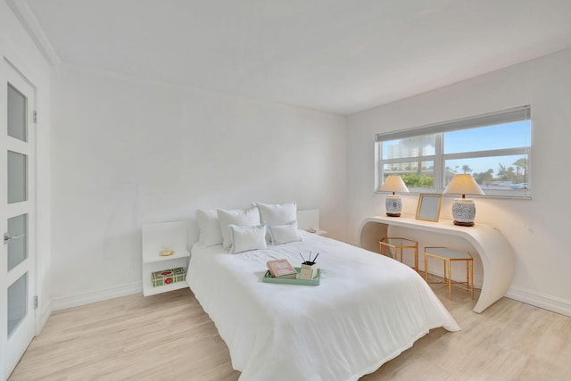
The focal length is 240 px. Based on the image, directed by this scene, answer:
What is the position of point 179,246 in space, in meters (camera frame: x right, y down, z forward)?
(-1.22, 0.65, 2.83)

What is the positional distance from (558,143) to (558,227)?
791 mm

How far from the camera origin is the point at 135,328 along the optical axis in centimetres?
208

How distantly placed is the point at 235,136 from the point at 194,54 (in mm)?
1160

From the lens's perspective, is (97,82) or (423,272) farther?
(423,272)

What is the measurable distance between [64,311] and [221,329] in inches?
68.7

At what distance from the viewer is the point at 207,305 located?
2.10 meters

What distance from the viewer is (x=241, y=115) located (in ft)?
10.8

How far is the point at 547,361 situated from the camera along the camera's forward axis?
1683 mm

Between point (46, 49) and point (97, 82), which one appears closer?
point (46, 49)

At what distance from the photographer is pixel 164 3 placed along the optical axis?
1.59m

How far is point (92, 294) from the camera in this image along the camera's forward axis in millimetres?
2500

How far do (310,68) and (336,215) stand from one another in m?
2.51

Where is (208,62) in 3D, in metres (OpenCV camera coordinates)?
(-0.75, -1.25, 2.39)

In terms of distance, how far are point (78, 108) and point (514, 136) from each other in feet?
14.7

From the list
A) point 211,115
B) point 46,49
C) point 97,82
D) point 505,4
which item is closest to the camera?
point 505,4

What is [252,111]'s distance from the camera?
3396mm

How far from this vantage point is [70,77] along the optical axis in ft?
7.82

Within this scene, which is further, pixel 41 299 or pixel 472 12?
pixel 41 299

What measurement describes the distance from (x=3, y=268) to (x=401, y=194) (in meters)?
4.04

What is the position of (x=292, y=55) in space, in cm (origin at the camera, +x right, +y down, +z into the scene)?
(6, -125, 227)

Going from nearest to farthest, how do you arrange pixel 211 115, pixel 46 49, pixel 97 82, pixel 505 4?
pixel 505 4 → pixel 46 49 → pixel 97 82 → pixel 211 115

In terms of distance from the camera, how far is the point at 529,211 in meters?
2.45
